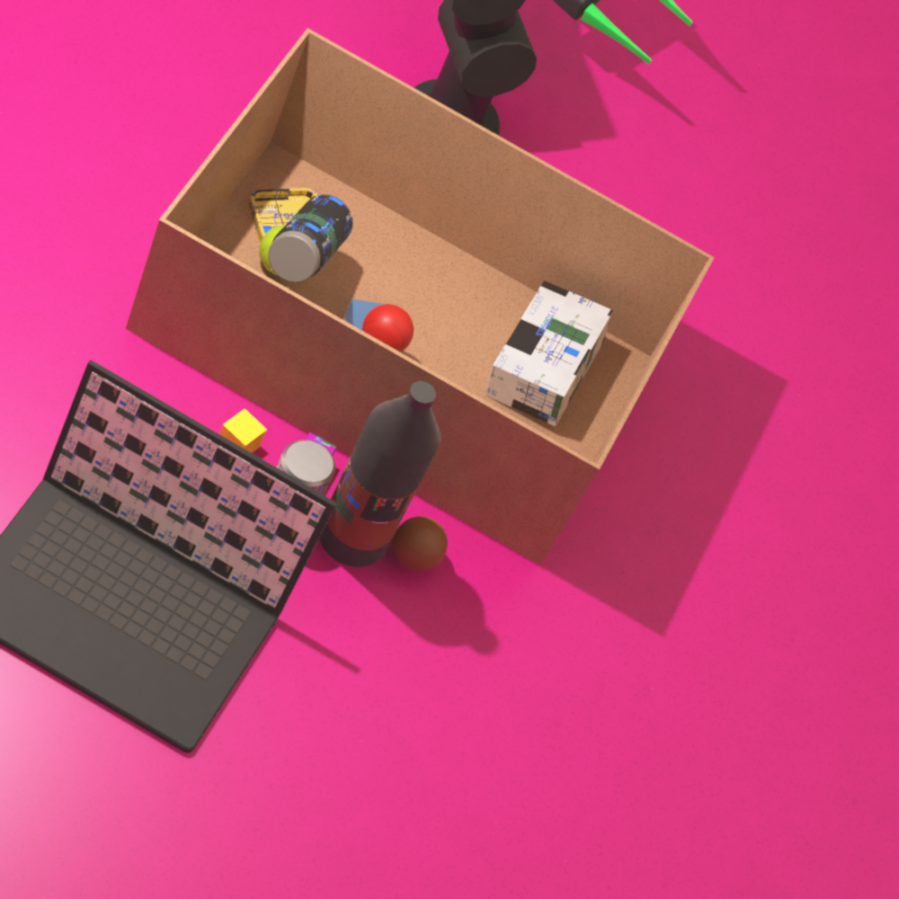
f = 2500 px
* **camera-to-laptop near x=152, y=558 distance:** 2.95 m
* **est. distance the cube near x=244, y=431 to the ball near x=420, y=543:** 0.26 m
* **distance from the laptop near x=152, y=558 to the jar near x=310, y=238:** 0.45 m
